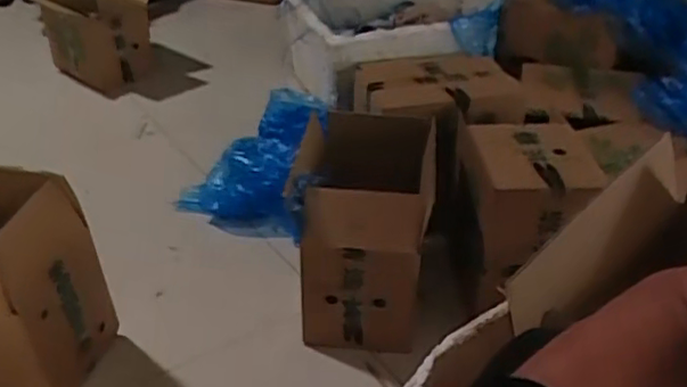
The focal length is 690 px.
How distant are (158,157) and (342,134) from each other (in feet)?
1.98

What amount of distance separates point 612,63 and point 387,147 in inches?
32.34

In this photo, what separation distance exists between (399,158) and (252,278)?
1.213ft

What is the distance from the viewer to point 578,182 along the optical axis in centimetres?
107.1

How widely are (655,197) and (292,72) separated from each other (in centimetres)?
141.2

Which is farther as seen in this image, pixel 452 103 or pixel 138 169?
pixel 138 169

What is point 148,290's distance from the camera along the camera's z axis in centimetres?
126.2

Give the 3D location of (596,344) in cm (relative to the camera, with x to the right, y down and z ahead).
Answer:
(13.7, 8.2, 36.9)

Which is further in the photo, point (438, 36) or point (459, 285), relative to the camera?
point (438, 36)

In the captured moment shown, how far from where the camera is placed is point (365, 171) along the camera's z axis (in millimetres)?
1305

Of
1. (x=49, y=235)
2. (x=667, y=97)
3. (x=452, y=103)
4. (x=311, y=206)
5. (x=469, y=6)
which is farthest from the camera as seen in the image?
(x=469, y=6)

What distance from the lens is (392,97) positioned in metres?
1.28

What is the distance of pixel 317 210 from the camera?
1037 millimetres

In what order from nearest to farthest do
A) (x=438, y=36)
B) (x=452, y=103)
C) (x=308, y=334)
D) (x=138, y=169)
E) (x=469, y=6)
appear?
1. (x=308, y=334)
2. (x=452, y=103)
3. (x=138, y=169)
4. (x=438, y=36)
5. (x=469, y=6)

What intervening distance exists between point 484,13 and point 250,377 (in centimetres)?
129.1

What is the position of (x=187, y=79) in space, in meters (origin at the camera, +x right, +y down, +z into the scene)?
(-0.464, -0.339, 2.052)

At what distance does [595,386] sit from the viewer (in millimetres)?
353

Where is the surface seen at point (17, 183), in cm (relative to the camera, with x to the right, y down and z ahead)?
(-46.7, -1.3, 98.0)

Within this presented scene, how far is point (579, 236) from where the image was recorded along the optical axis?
713 mm

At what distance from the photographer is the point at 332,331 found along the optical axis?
1131mm

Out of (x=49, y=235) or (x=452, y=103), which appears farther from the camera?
(x=452, y=103)

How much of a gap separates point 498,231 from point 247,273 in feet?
1.67

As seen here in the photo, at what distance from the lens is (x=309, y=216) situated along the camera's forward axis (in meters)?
1.04
